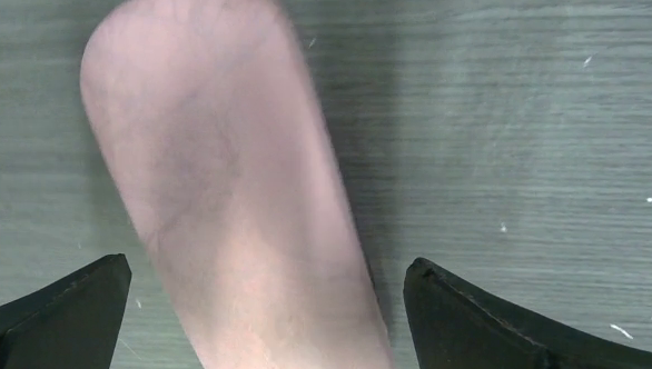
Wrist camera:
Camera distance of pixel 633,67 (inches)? Around 5.9 in
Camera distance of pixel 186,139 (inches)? Around 4.7 in
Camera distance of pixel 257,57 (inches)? Around 4.5 in
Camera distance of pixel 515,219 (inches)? Around 6.6 in
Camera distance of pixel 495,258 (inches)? Around 6.8 in
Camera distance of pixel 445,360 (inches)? Around 4.6 in
